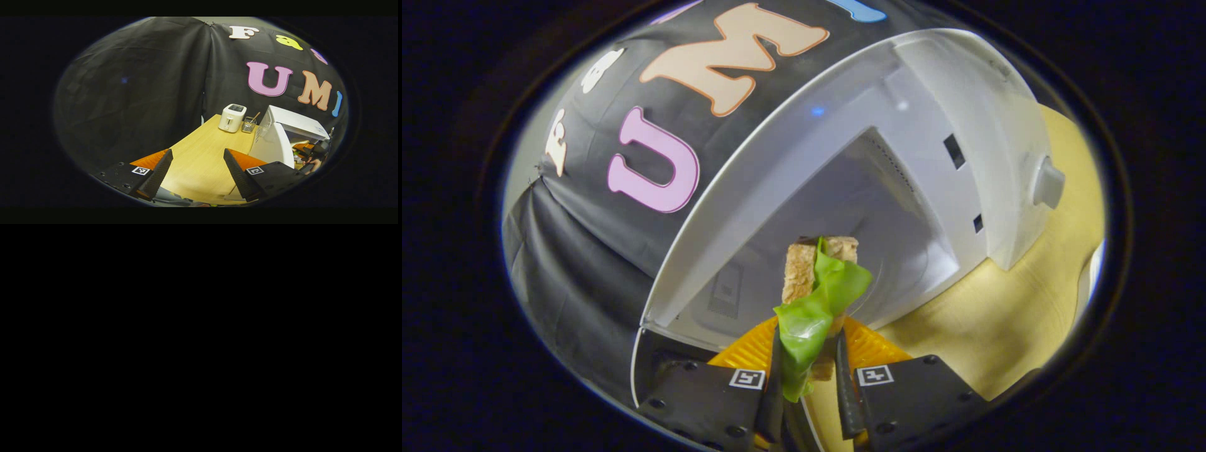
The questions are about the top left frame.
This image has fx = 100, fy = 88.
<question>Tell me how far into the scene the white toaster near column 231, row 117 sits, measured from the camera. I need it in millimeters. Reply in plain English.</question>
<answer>About 537 mm from the camera.</answer>
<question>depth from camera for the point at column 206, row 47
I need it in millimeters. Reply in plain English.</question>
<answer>I'd say 598 mm.</answer>
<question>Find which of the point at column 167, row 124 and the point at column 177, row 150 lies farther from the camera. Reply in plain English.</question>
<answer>The point at column 167, row 124.</answer>
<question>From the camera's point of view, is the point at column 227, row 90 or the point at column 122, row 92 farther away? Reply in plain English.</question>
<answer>The point at column 227, row 90, by depth.</answer>
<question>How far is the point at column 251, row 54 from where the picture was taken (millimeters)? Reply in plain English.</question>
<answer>501 mm from the camera.</answer>
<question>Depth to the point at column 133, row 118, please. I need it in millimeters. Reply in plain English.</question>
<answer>Estimated at 429 mm.</answer>
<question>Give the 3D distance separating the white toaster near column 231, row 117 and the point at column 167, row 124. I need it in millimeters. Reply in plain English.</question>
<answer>Close to 403 mm.</answer>
